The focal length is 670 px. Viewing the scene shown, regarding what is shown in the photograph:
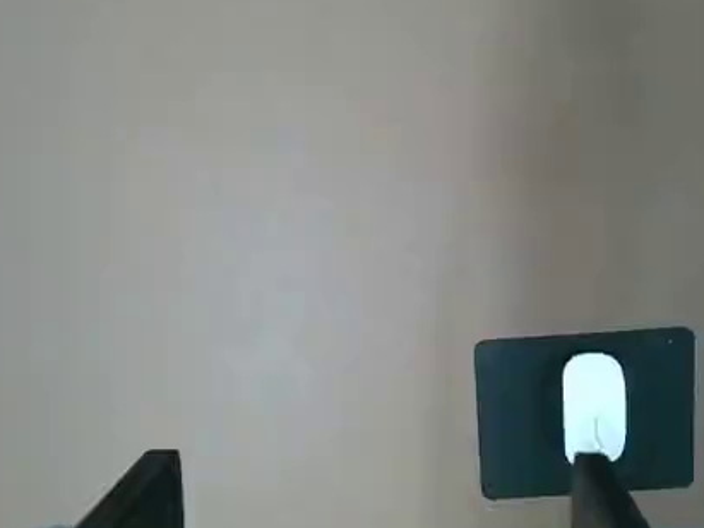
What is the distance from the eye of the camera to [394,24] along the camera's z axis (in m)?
0.573

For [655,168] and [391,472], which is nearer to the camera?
[655,168]

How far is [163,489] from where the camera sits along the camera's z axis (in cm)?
13.6

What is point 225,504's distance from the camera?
0.674 meters

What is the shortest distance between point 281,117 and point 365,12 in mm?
117

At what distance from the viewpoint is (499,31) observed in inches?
22.22

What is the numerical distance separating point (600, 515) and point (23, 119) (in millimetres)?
635

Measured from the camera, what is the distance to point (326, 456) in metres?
0.654

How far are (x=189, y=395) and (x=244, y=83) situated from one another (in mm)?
297

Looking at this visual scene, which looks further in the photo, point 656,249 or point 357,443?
point 357,443

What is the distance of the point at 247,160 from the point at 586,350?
0.359 metres

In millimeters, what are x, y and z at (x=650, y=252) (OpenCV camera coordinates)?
(274, -10, 587)

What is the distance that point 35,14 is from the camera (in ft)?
1.976

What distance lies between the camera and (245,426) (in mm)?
656

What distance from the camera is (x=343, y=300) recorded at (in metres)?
0.624

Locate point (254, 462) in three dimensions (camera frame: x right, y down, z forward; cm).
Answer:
(-9.3, 19.2, 66.2)

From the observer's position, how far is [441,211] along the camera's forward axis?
599mm

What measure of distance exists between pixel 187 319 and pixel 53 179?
175 millimetres

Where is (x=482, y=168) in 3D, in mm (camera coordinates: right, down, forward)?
(117, -86, 588)

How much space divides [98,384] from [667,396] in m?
0.544
